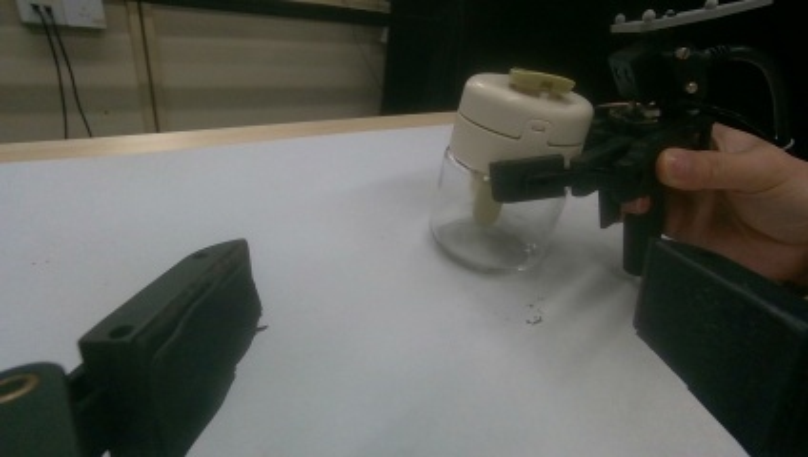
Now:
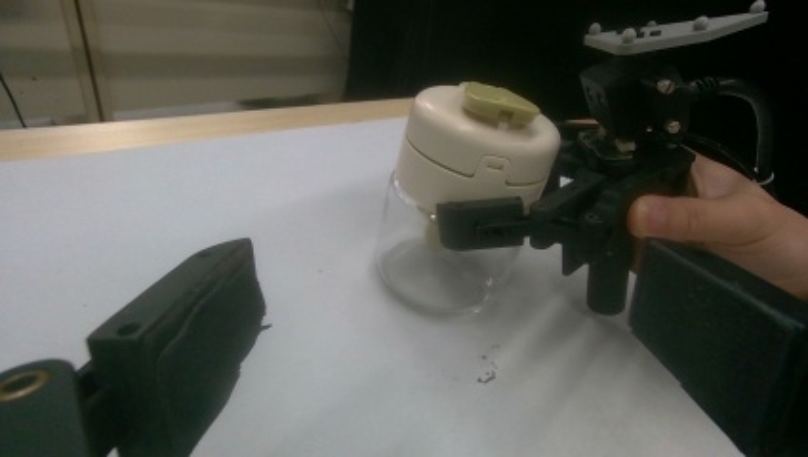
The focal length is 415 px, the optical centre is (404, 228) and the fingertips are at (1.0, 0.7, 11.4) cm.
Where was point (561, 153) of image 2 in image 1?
[594, 125]
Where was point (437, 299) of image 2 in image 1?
[487, 259]
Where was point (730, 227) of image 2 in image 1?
[749, 174]
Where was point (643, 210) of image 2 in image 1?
[669, 159]
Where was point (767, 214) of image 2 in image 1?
[781, 162]
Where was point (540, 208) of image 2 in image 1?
[579, 159]
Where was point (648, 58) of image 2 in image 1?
[667, 36]
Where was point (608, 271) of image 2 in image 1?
[641, 232]
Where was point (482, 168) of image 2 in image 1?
[527, 131]
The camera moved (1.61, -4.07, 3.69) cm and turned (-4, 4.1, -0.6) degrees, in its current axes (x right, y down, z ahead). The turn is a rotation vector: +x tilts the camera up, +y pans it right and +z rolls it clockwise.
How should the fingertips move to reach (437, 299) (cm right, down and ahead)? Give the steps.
In image 1: (487, 259)
Lens distortion: small
Corrected for the turn = (487, 259) rotated by (4, -4.1, 0.6) degrees = (456, 230)
Parallax in y = 230 - 299 = -69 px
Pixels from centre = 230 - 228 = 2 px
Depth = (focal length * move down - pixels from centre * move ahead) / parallax = (415 * (-4.07) - 2 * 3.69) / (-69) = (-1689.05 - 7.38) / (-69) = -1696.43 / (-69) = 24.6 cm
Right of the camera = (x - centre x) * depth / focal length = (437 - 404) * 24.6 / 415 = 2.0 cm
Down from the camera = (y - centre y) * depth / focal length = (299 - 228) * 24.6 / 415 = 4.2 cm
Offset = (right, down, depth) - fingertips = (2.0, 4.2, 24.6) - (1.0, 0.7, 11.4) = (1.0, 3.5, 13.2) cm
If I closed now, would that point be between the fingertips? no
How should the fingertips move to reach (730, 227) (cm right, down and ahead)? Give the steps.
In image 1: (749, 174)
Lens distortion: small
Corrected for the turn = (749, 174) rotated by (4, -4.1, 0.6) degrees = (706, 151)
Parallax in y = 151 - 227 = -76 px
Pixels from centre = 151 - 228 = -77 px
Depth = (focal length * move down - pixels from centre * move ahead) / parallax = (415 * (-4.07) - (-77) * 3.69) / (-76) = (-1689.05 - (-284.13)) / (-76) = -1404.92 / (-76) = 18.5 cm
Right of the camera: about 14.7 cm
Down from the camera: about -0.1 cm
Offset = (right, down, depth) - fingertips = (14.7, -0.1, 18.5) - (1.0, 0.7, 11.4) = (13.7, -0.8, 7.1) cm
If I closed now, would that point be between the fingertips? no
